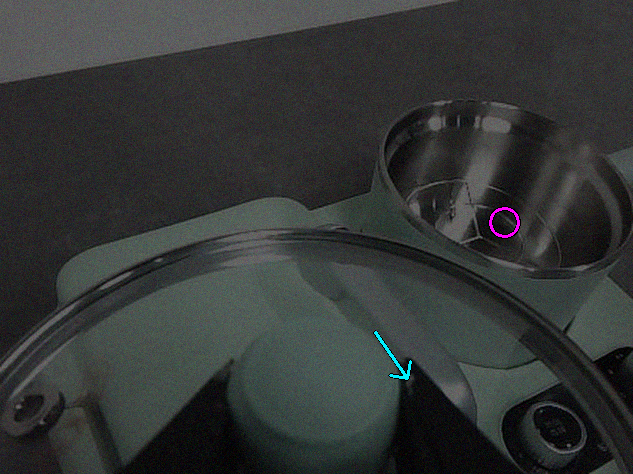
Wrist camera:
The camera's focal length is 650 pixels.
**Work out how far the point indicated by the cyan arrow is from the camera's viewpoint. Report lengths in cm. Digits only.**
11.1

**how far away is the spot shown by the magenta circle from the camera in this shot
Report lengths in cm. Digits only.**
46.5

